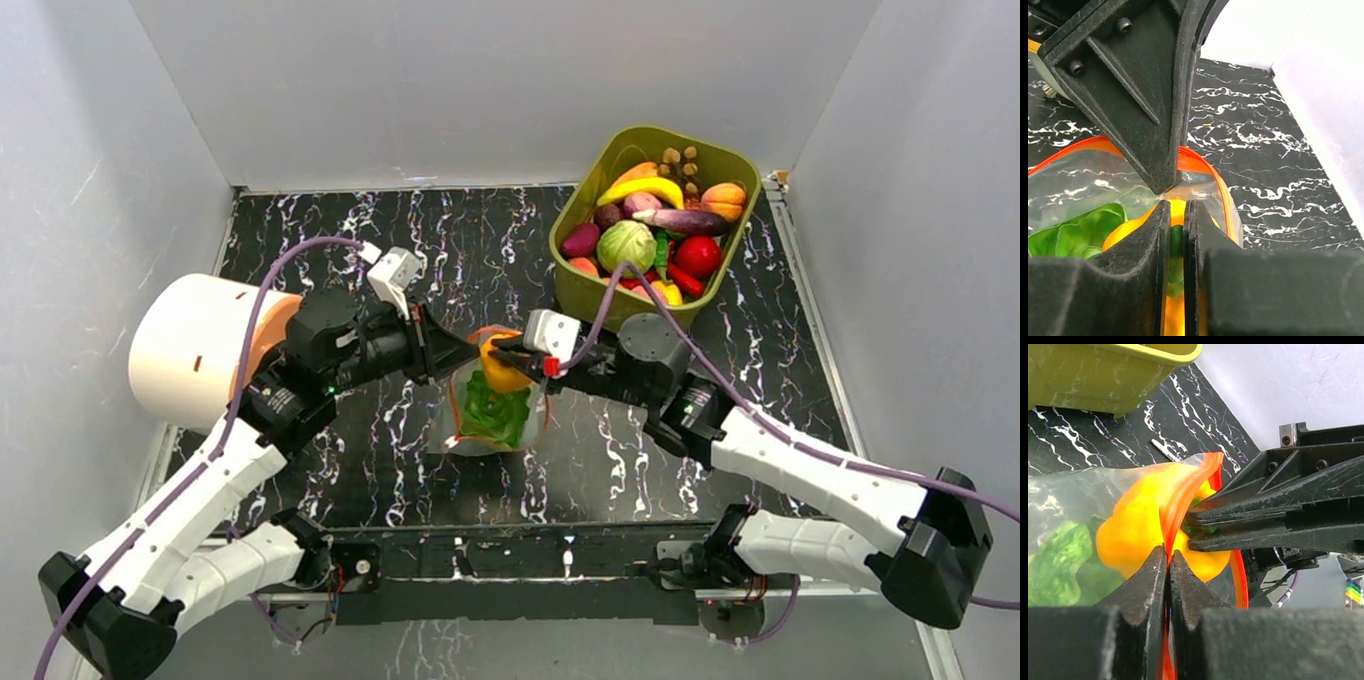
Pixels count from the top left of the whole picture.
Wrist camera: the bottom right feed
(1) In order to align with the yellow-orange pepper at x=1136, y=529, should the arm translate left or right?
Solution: Left.
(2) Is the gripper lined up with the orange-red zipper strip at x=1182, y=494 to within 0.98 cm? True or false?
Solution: False.
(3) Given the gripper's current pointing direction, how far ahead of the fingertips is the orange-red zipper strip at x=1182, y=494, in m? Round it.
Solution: Approx. 0.02 m.
